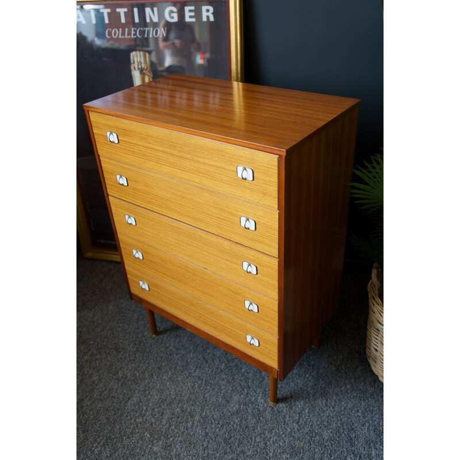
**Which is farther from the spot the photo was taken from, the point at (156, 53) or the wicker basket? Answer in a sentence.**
In terms of distance to the camera, between the point at (156, 53) and the wicker basket the larger belongs to the point at (156, 53).

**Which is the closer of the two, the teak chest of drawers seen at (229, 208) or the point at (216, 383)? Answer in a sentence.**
The teak chest of drawers seen at (229, 208) and the point at (216, 383) differ in depth, and the closer of them is the teak chest of drawers seen at (229, 208).

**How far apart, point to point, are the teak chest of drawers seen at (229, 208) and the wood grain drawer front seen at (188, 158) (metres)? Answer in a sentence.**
The Euclidean distance from the teak chest of drawers seen at (229, 208) to the wood grain drawer front seen at (188, 158) measures 0.18 m.

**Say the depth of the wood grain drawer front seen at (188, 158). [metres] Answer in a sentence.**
Along the camera's viewing axis, the wood grain drawer front seen at (188, 158) is 1.99 m out.

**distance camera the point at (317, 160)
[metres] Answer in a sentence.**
Along the camera's viewing axis, the point at (317, 160) is 1.93 m out.

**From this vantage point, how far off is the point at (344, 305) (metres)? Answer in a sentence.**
Judging by eye, the point at (344, 305) is 2.68 m from the camera.

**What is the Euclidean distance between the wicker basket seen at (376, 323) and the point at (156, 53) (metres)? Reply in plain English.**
Straight-line distance, the wicker basket seen at (376, 323) to the point at (156, 53): 1.27 m.

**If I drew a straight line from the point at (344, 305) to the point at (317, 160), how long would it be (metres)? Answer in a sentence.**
The direct distance between the point at (344, 305) and the point at (317, 160) works out to 0.92 m.

